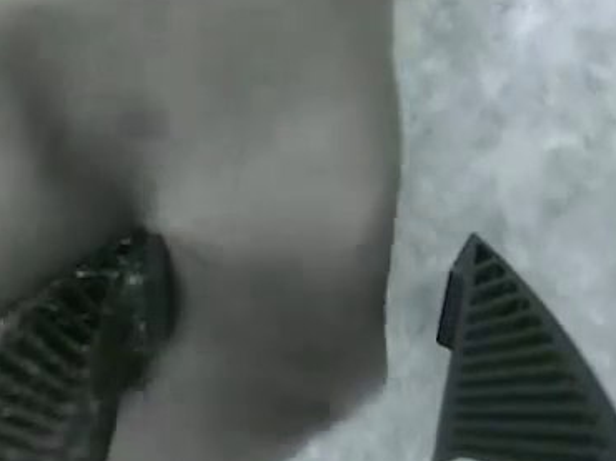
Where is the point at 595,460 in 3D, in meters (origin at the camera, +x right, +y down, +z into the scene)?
(0.030, 0.024, 0.089)

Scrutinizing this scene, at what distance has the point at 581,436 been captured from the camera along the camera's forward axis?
3.63 inches

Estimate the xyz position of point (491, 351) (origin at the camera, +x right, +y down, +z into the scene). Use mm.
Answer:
(24, 16, 106)

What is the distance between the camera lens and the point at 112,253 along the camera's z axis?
0.401 ft

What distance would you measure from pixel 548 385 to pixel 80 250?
0.073 metres

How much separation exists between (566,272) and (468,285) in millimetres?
52

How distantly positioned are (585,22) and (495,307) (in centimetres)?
6.4

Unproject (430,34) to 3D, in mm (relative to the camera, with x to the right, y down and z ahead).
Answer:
(24, -38, 147)

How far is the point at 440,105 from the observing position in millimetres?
151

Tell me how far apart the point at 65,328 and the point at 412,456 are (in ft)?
0.320

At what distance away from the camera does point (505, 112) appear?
0.152 m

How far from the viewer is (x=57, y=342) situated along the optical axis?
0.336 ft

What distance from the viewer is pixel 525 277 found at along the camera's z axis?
0.163m

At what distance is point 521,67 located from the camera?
0.149m

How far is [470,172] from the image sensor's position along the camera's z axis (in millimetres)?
156

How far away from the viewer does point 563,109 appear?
152 mm

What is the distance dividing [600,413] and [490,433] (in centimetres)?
1.4
